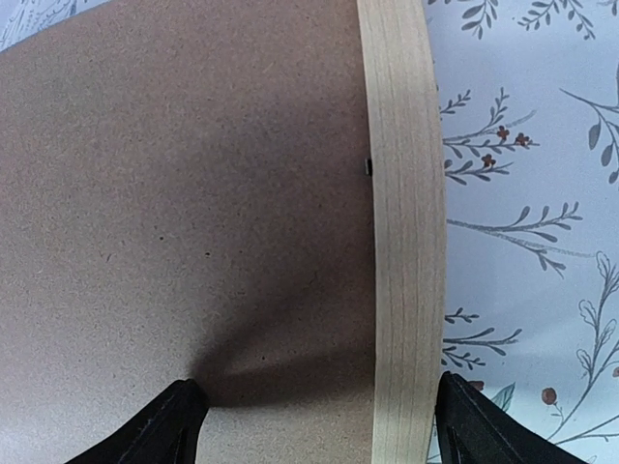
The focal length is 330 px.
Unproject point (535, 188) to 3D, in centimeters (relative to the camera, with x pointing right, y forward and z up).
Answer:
(6.9, 8.5, 1.3)

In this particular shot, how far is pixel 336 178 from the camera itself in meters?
0.090

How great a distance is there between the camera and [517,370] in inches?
3.58

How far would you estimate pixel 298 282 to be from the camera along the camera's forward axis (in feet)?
0.300

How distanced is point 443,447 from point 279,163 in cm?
10.0

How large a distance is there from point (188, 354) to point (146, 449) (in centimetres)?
3.6

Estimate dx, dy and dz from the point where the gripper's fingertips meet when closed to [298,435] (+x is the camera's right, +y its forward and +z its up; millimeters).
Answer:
(-6, 1, -16)

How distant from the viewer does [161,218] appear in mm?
92

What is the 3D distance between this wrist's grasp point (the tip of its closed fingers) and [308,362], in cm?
1.3

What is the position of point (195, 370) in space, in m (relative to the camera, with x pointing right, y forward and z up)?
(-0.037, 0.094, -0.045)

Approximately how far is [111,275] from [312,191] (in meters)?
0.070

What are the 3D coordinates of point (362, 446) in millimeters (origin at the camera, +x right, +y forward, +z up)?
(17, 94, -73)

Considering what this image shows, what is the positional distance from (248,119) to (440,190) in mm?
57

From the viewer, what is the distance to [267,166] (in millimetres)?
91

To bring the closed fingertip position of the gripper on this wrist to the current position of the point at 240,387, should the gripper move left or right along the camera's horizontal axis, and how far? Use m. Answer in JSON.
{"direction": "left", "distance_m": 0.024}

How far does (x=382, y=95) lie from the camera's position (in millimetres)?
84

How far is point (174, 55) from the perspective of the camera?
90mm

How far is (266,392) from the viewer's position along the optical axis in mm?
94

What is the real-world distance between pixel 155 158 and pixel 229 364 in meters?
0.067

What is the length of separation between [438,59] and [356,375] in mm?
103

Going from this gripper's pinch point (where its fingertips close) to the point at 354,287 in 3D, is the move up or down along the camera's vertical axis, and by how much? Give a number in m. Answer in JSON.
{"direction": "up", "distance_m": 0.036}

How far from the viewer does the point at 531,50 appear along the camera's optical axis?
3.14 inches
